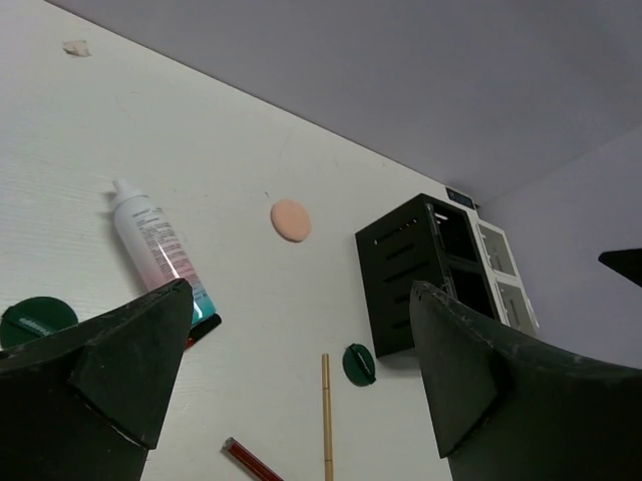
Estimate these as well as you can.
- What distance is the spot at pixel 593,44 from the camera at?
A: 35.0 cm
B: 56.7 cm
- B: 56.7 cm
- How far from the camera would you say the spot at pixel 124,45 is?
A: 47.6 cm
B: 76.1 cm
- A: 47.6 cm
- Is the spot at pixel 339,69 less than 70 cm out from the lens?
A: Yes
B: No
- A: Yes
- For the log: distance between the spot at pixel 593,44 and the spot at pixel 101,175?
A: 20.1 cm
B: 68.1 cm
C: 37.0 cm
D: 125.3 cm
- B: 68.1 cm
